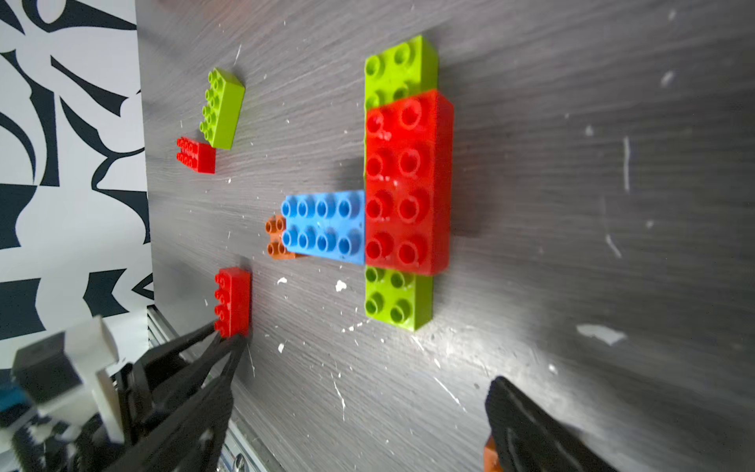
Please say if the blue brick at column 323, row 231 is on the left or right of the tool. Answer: left
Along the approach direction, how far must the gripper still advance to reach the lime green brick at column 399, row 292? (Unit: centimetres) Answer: approximately 4.3 centimetres
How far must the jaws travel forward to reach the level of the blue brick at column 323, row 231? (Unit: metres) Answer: approximately 0.064 metres
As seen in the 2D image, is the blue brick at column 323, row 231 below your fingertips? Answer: no
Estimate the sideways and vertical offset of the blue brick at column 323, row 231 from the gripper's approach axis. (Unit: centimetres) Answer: 2.2 centimetres left and 2.8 centimetres up
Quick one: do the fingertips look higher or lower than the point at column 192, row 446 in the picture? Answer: higher
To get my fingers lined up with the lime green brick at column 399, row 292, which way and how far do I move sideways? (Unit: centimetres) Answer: 1.7 centimetres right
